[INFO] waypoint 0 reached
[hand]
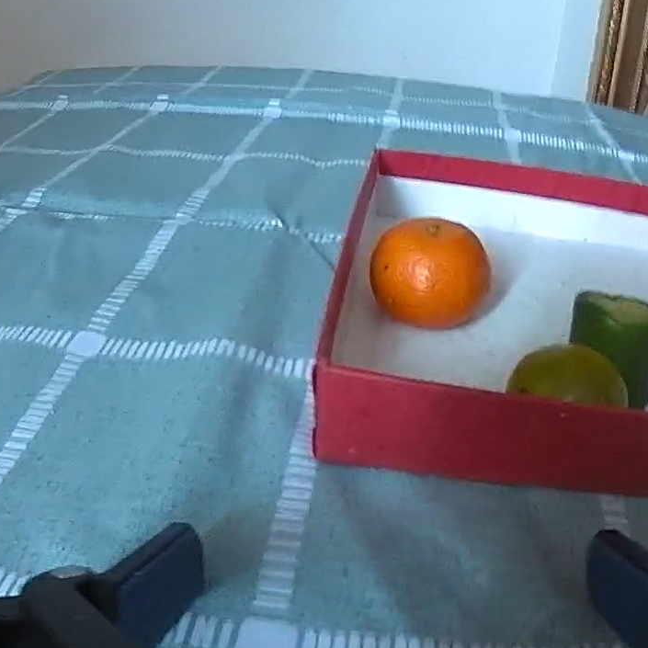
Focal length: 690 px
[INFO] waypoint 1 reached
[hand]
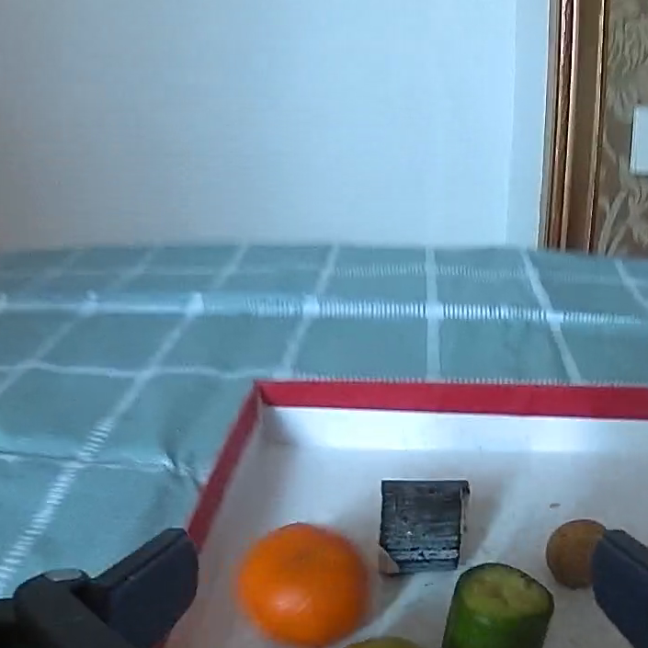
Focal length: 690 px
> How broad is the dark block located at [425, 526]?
0.030 meters
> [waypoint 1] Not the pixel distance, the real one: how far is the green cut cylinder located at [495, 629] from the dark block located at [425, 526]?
0.054 meters
